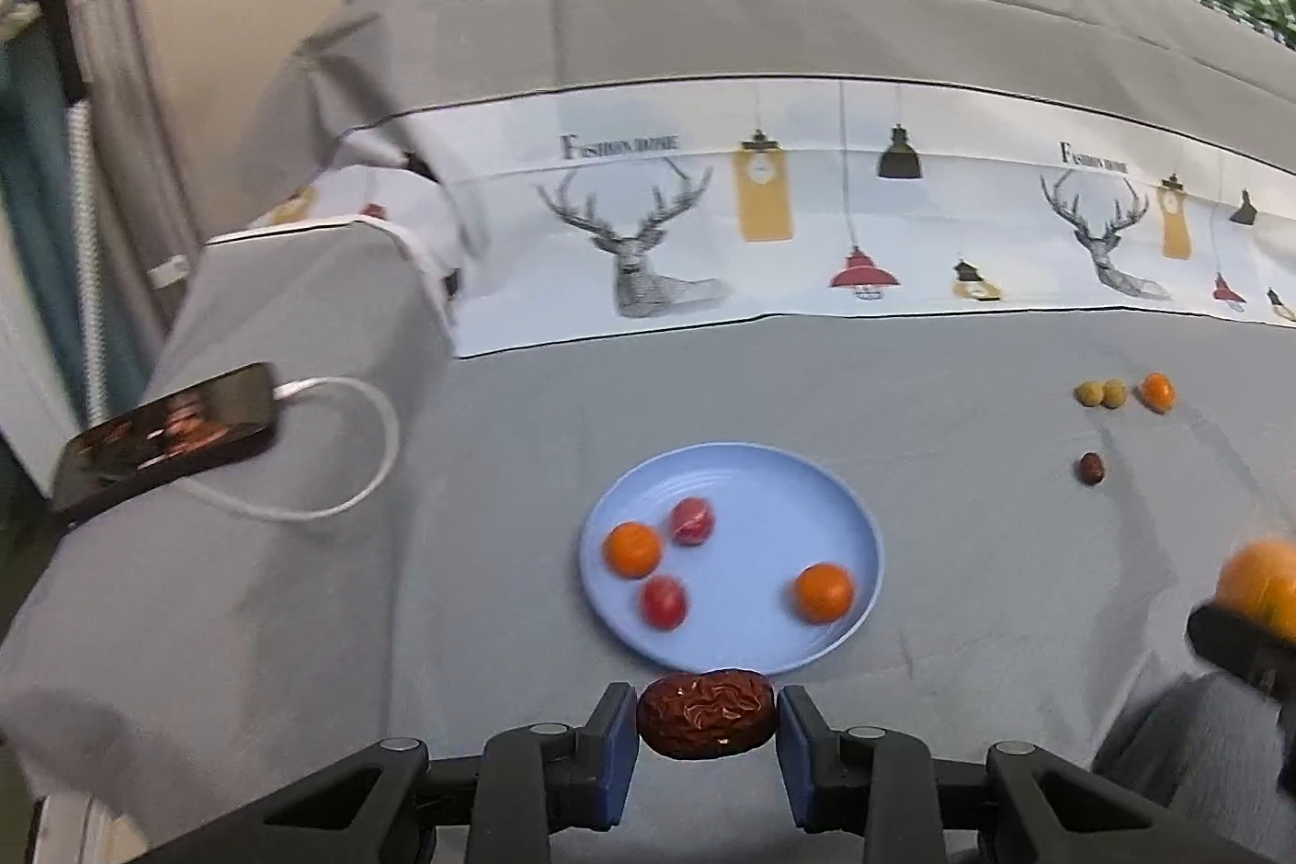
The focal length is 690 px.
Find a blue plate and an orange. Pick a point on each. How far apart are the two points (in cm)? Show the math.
Blue plate: at (784, 517), depth ≈ 49.7 cm
Orange: at (630, 550), depth ≈ 45.2 cm
Gap in the image plane ≈ 10.9 cm
Depth gap = 49.7 − 45.2 = 4.5 cm
Total distance = √(gap in the image plane² + depth gap²) = √(10.9² + 4.5²) = 11.8 cm
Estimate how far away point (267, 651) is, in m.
0.280
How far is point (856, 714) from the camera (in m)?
0.400
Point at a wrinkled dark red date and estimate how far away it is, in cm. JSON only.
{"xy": [692, 716], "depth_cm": 13.6}
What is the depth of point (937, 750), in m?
0.380
